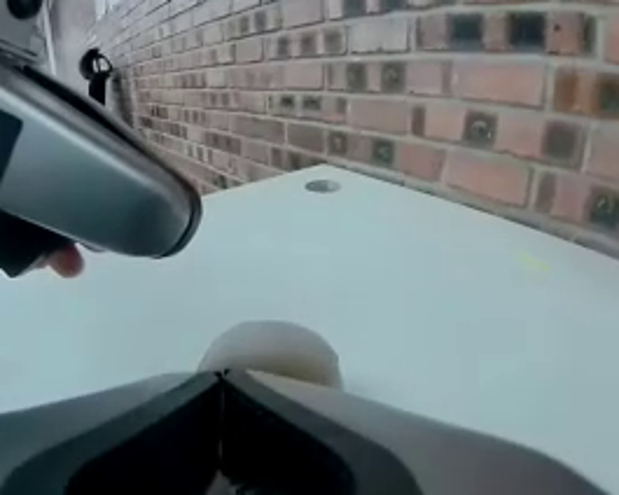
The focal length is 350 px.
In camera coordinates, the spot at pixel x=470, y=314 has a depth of 299 mm.
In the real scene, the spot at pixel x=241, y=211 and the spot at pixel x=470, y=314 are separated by 305 mm, point to point.
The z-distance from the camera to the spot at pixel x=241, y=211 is 474 mm.
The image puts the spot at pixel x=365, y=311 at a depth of 300 mm.
